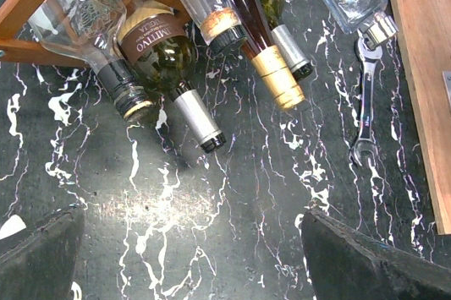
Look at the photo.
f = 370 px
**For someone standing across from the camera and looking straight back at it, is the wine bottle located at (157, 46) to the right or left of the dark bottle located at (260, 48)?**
right

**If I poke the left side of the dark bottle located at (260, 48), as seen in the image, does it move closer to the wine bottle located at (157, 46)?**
no

